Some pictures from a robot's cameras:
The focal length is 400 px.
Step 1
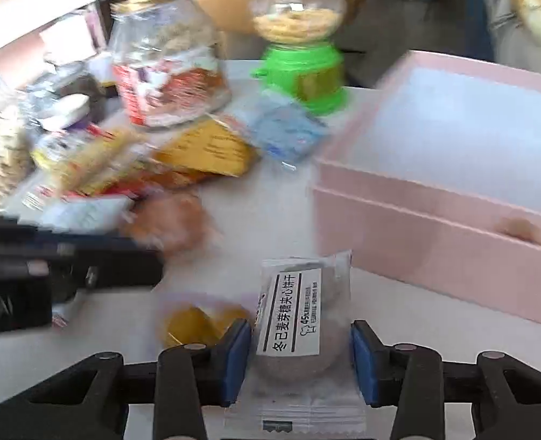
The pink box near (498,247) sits 6.6 in from the camera.
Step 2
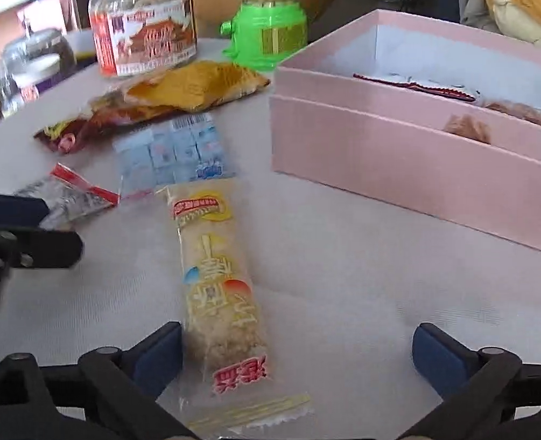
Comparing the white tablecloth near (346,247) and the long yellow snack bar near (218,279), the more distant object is the white tablecloth.
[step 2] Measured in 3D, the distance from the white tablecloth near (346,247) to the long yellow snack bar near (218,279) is 2.8 in.
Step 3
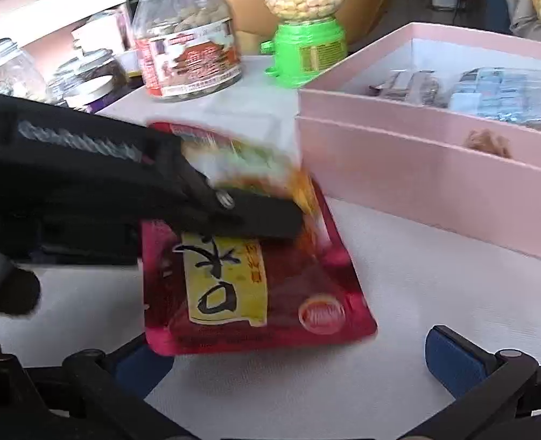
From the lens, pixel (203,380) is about 6.2 in away.
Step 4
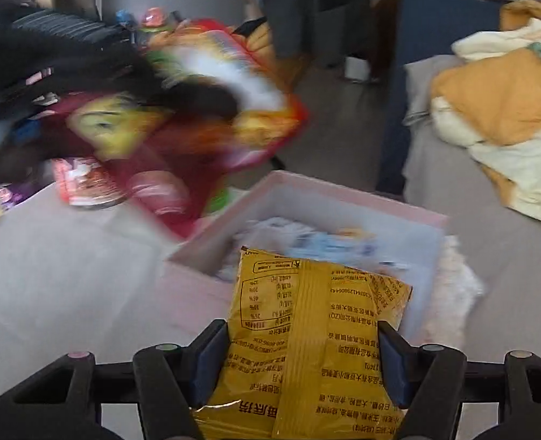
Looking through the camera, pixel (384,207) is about 16.1 in away.
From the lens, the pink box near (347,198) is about 16.7 in away.
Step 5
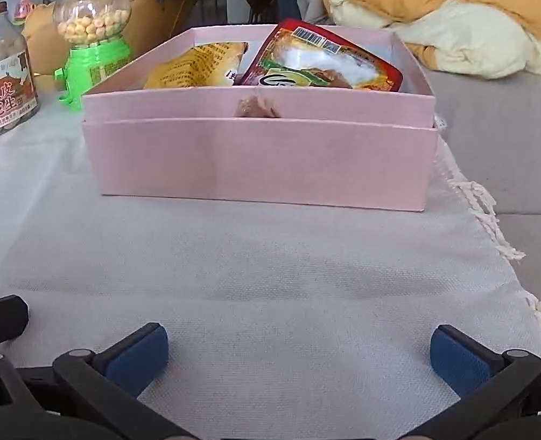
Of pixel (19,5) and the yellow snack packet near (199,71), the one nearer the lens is the yellow snack packet near (199,71).
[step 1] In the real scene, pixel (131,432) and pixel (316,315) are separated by 4.5 in, point to point.
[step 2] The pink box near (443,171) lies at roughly 7.4 in from the camera.
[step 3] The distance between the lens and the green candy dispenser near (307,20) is 14.6 in.
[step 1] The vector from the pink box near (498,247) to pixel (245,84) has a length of 14.9 in.
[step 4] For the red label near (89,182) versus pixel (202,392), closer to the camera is pixel (202,392).
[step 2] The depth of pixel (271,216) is 8.5 in.
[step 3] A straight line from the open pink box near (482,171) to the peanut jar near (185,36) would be 13.2 in long.
